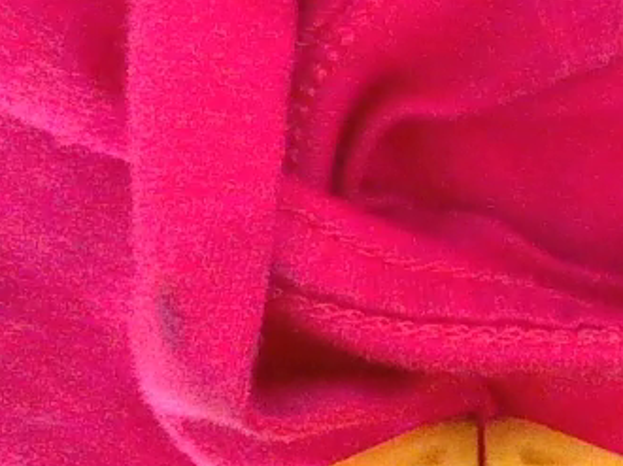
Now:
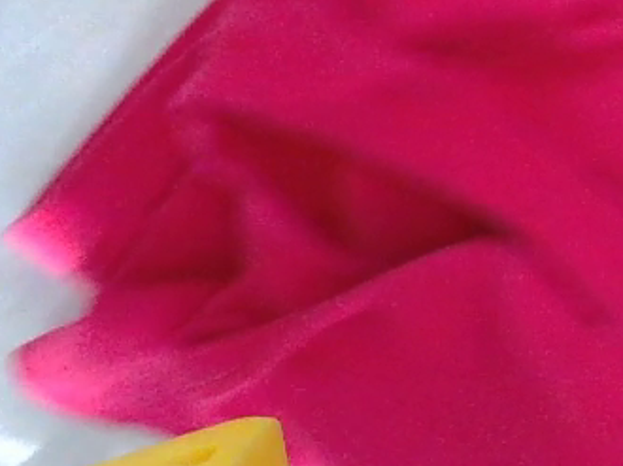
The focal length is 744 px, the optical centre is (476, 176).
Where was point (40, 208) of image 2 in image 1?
out of view
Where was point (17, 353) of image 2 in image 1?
out of view
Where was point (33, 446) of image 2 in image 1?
out of view
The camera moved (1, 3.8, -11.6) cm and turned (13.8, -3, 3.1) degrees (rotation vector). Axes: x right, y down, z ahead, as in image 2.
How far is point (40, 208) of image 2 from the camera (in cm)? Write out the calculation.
In image 1: out of view, so can't triangulate
Depth by eye ≈ 19.2 cm
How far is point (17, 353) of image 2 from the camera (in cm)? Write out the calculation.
In image 1: out of view, so can't triangulate
Depth by eye ≈ 19.6 cm
